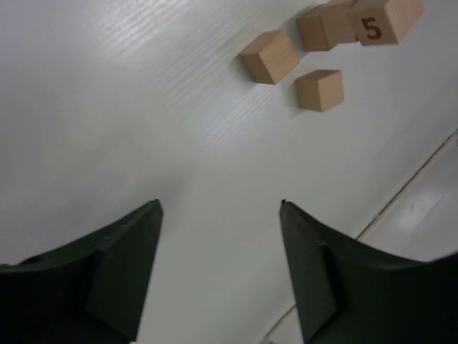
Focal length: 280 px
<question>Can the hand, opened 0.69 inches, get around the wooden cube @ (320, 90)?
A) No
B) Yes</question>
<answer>A) No</answer>
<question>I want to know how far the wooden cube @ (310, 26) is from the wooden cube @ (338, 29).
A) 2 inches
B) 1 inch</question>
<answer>B) 1 inch</answer>
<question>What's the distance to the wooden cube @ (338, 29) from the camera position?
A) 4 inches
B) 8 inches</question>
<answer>B) 8 inches</answer>
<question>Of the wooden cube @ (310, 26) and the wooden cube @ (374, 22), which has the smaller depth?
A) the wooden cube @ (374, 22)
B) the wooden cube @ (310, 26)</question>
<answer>A) the wooden cube @ (374, 22)</answer>
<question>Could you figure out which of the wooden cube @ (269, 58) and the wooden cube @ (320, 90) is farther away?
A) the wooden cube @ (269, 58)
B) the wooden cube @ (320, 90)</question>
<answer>B) the wooden cube @ (320, 90)</answer>
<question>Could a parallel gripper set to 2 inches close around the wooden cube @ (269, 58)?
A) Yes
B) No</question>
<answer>A) Yes</answer>
